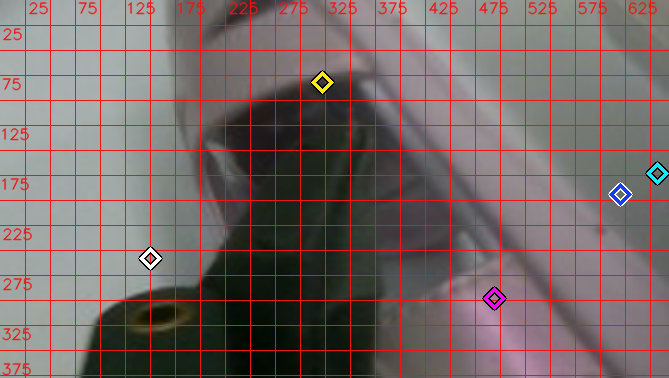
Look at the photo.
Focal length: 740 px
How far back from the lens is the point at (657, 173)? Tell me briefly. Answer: It's about 185 mm away.
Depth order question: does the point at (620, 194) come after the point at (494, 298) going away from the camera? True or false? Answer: True
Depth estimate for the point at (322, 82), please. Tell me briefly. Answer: 137 mm or so.
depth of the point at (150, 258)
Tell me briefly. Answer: Roughly 183 mm from the viewpoint.
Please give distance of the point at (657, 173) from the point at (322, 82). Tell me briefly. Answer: About 102 mm, straight-line.
